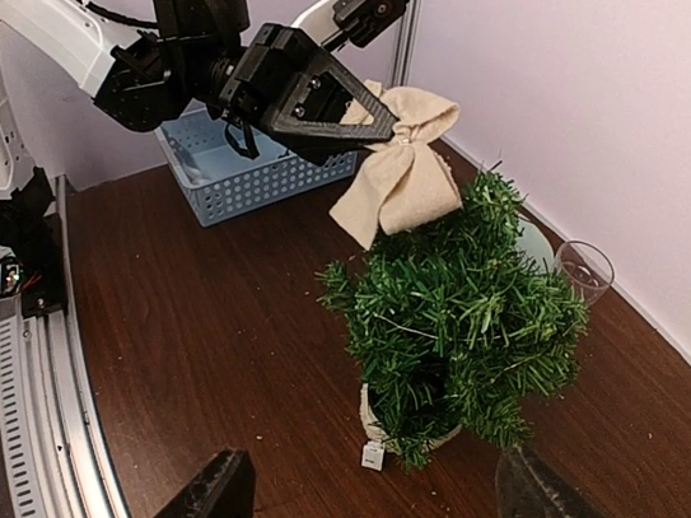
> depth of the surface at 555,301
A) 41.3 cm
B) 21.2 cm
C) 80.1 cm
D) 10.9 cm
B
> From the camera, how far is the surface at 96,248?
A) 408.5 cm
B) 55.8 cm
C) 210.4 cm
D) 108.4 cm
B
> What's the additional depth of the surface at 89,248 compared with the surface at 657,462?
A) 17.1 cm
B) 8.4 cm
A
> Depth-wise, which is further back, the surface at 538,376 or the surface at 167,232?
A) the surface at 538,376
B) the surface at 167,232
B
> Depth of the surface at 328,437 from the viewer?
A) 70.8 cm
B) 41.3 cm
B
